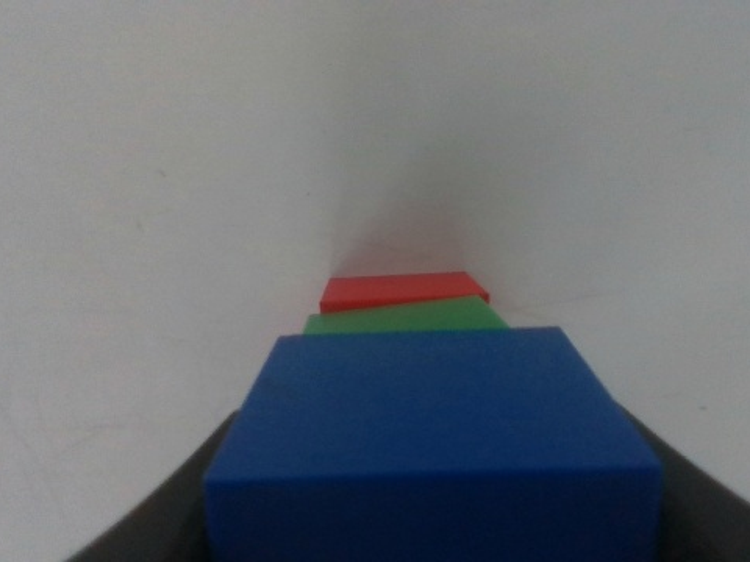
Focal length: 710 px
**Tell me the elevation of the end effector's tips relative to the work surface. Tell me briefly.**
The tool tip's height over the work surface is 5.6 inches.

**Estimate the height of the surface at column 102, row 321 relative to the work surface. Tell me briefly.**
The surface at column 102, row 321 is 0.0 inches above the work surface.

